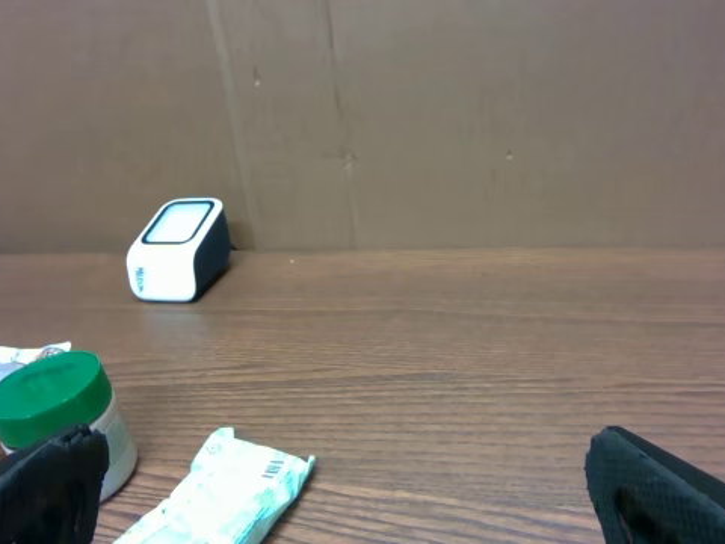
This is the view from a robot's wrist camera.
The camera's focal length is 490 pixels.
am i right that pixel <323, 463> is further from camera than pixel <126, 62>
No
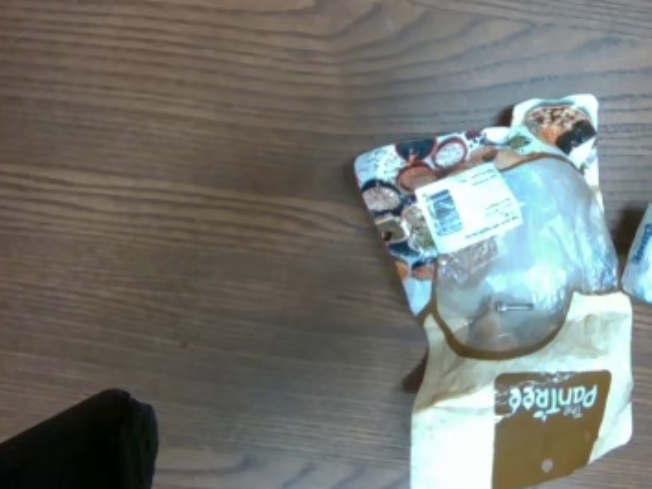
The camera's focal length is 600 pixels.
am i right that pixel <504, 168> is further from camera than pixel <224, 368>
No
